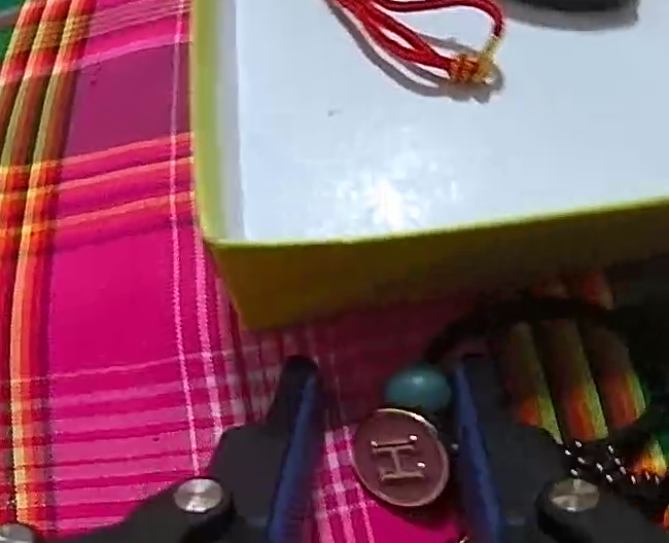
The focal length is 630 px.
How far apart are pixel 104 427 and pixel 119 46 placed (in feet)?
0.387

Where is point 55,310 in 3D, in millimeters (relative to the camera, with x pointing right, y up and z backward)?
(-66, -10, -140)

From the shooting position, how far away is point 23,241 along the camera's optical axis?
149 millimetres

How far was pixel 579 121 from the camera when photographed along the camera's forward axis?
0.503 ft

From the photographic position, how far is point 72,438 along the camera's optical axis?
126 mm

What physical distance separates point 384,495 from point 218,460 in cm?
3.6

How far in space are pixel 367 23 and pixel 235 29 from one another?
0.040m

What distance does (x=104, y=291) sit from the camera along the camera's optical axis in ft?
0.464

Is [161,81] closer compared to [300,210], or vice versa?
[300,210]

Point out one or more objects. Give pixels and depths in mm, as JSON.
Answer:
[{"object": "round metal charm", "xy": [401, 458], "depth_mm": 113}]

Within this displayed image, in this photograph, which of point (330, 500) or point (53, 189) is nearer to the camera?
point (330, 500)

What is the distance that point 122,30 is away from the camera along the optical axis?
18.6 cm

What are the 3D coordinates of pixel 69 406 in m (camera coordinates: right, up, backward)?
(-0.058, -0.031, -0.129)

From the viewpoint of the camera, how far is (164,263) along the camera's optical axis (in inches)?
5.68

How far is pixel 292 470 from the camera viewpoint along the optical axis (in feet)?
0.307

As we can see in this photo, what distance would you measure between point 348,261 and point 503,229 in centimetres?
2.8

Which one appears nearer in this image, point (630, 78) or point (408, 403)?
point (408, 403)

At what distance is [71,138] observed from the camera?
0.541 ft
